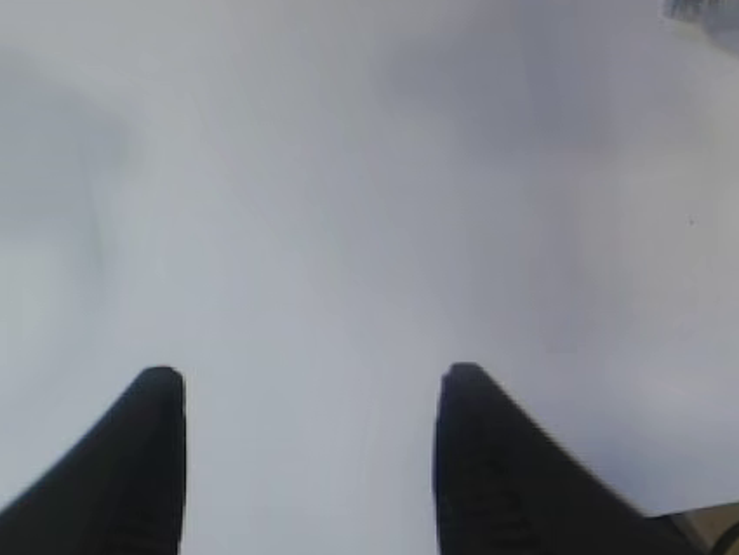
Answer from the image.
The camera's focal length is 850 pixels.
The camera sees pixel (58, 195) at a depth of 26 centimetres.
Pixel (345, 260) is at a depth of 29 centimetres.
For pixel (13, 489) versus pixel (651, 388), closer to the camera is pixel (13, 489).
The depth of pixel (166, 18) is 27 centimetres.
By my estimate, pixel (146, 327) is 27 centimetres from the camera.
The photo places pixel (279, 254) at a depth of 28 centimetres.
